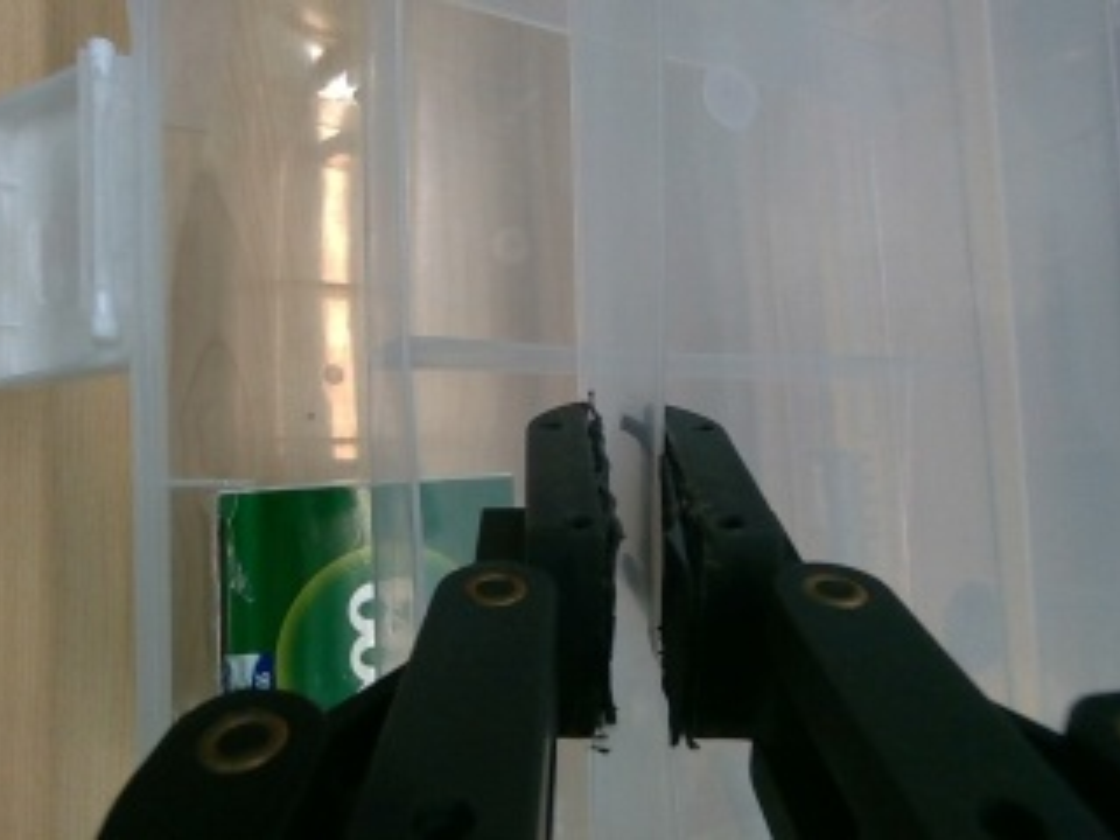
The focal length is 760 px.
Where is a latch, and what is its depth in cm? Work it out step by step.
Location: (36, 239)
Edges: (52, 78), (52, 376)
Span in the image = 376 − 78 = 298 px
Actual span ≈ 6.8 cm
Distance = focal length × actual span ÷ span in the image = 760 × 6.8 ÷ 298 = 17.3 cm
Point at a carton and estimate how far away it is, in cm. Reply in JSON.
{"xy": [337, 586], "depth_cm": 18.1}
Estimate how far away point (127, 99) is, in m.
0.16
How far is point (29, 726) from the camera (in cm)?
21.3
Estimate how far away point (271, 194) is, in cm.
26.1
